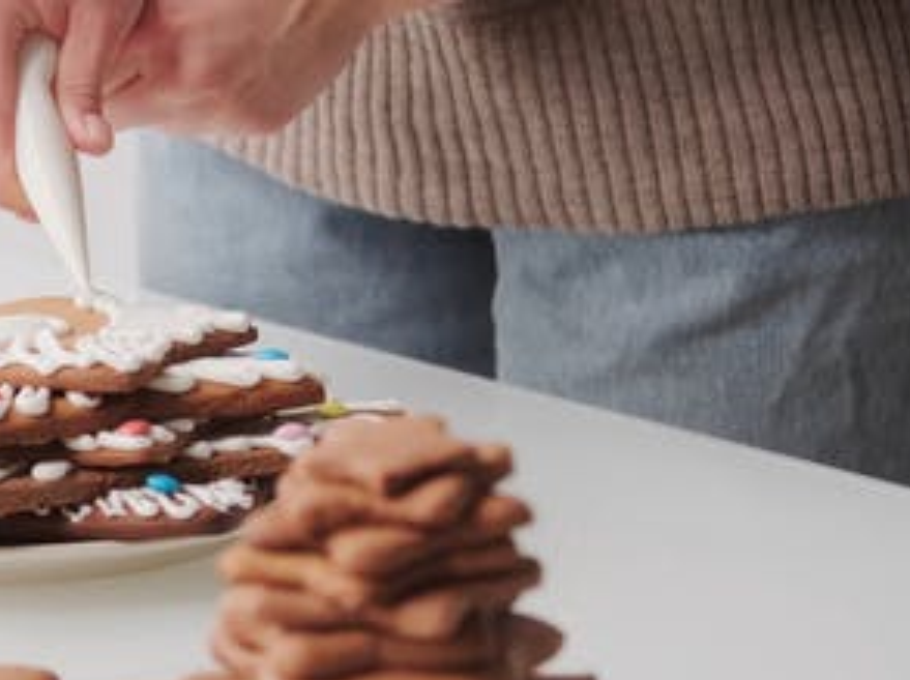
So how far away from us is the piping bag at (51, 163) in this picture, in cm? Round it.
I'd estimate 133 cm.
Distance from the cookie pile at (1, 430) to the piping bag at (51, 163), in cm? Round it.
Best guess: 14 cm.
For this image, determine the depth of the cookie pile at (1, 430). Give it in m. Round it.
The depth is 1.22 m.
